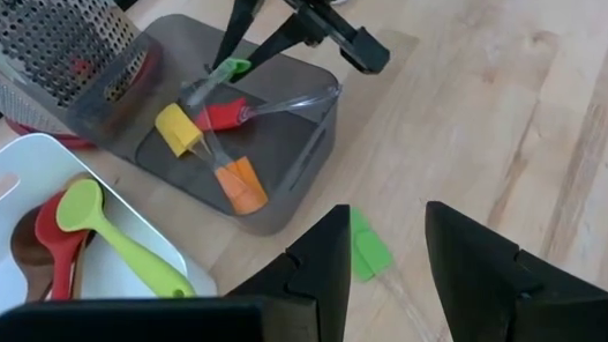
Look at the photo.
### Left of the end effector or right of it, where's the white tray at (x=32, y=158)?
(a) left (b) right
(a)

### Tell me the gap between the fingertips and the green spoon.
(a) 108.3 centimetres (b) 56.7 centimetres (c) 29.7 centimetres
(c)

### Approach-axis distance from fingertips to the white tray, please.
(a) 17.1 centimetres (b) 7.2 centimetres (c) 11.1 centimetres
(a)

